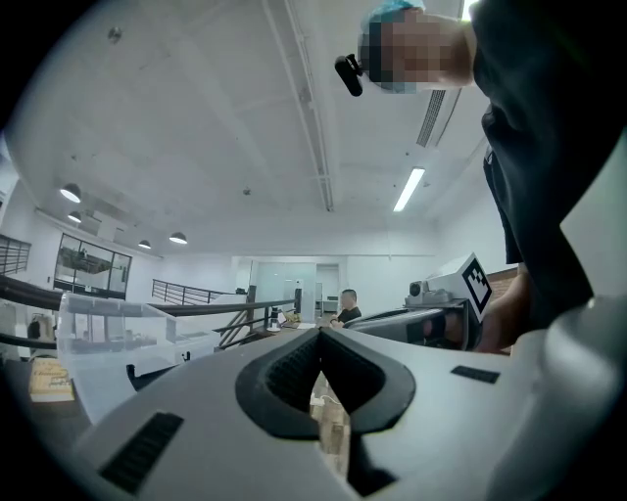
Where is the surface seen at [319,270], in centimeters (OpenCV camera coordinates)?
(22.9, 85.5, 673.1)

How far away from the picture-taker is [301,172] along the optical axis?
9.407 feet

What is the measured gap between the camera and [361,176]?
9.050 ft

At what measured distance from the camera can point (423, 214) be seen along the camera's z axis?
3.408 meters

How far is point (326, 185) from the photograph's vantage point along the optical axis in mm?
2977

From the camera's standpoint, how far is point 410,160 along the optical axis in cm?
210.9

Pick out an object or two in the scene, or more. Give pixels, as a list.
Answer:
- white lit ceiling (195,117)

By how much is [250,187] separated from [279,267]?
3359 mm

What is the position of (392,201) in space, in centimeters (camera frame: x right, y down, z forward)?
(193.7, -127.9, 334.9)

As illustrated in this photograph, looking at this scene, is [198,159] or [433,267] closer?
[198,159]

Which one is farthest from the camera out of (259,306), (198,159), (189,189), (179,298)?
(179,298)

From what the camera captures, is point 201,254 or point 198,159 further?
point 201,254

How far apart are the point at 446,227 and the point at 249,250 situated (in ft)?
17.597

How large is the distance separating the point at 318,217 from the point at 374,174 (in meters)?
1.809

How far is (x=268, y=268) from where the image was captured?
5.876 meters

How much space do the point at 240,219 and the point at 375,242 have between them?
4.006m

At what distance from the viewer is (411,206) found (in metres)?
3.329

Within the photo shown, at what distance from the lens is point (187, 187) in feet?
9.848
